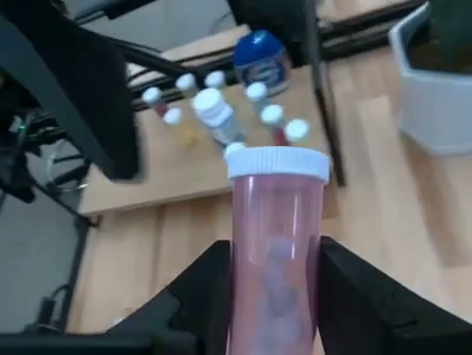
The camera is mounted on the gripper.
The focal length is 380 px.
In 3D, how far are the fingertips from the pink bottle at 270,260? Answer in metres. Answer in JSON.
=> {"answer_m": 0.014}
